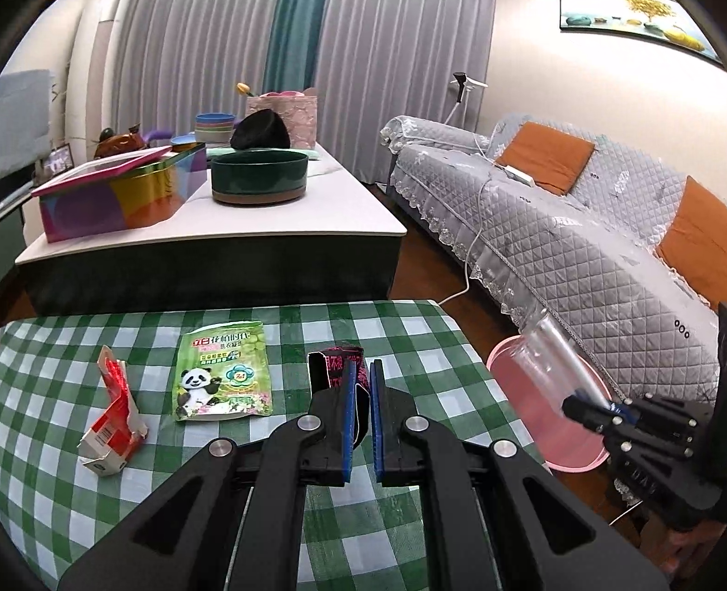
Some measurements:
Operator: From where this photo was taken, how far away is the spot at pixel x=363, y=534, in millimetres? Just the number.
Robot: 148
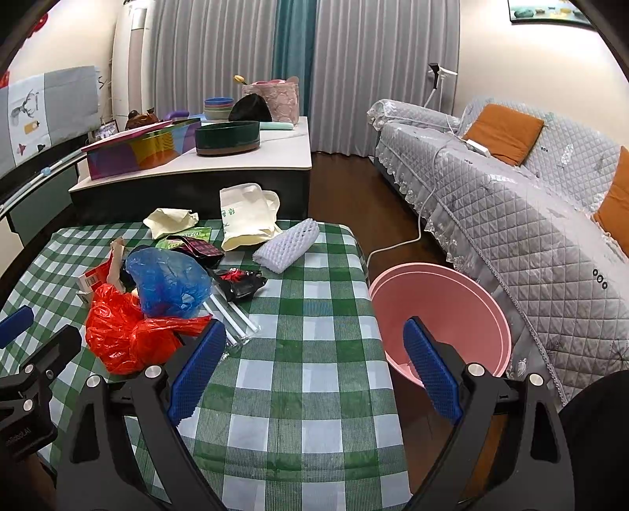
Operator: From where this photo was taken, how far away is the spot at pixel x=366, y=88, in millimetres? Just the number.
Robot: 1711
